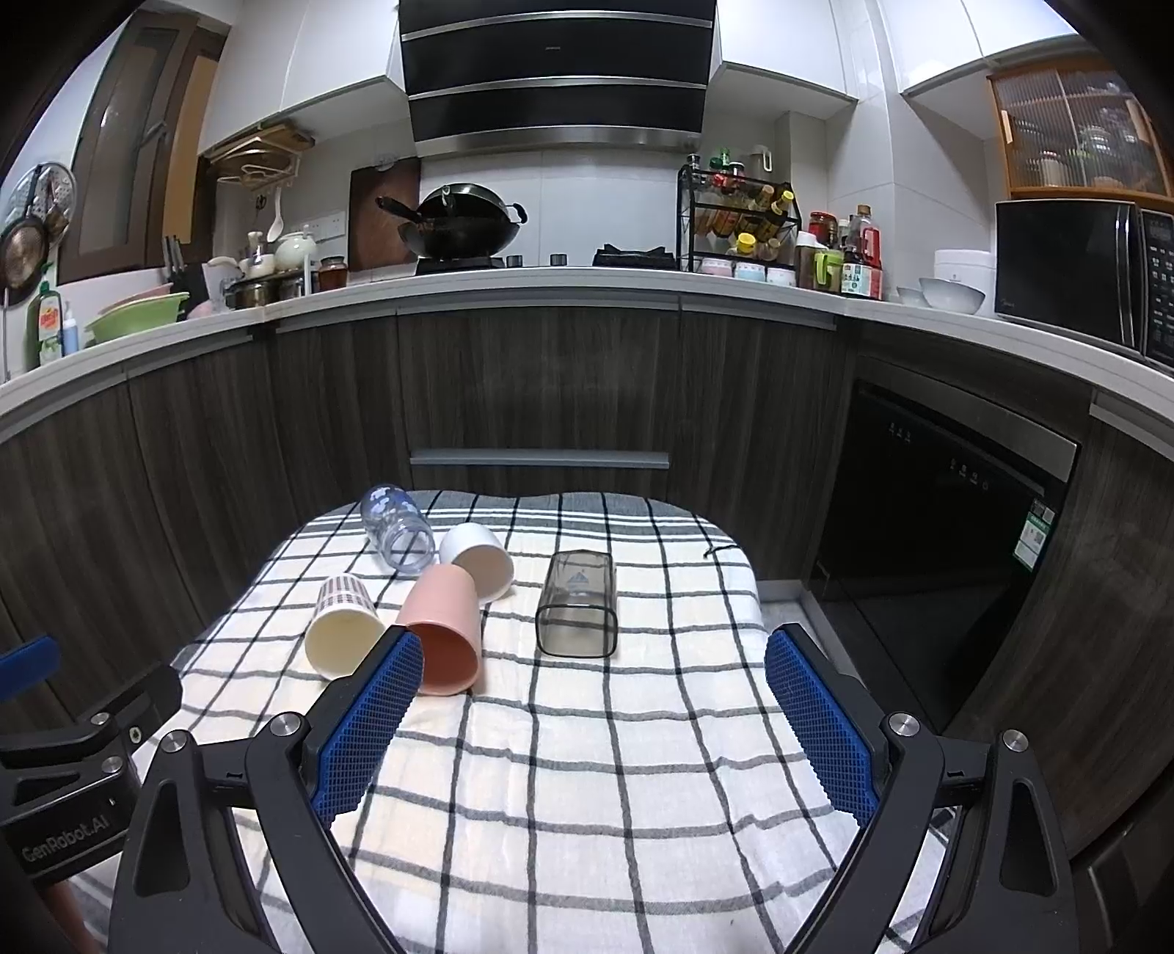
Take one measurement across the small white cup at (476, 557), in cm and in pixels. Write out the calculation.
True span ~ 8.4 cm
Edges: (450, 529), (507, 590)
Span in pixels = sqrt((507 - 450)**2 + (590 - 529)**2) = 83 px
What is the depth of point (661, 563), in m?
0.512
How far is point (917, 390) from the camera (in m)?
0.626
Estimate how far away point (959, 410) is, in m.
0.518
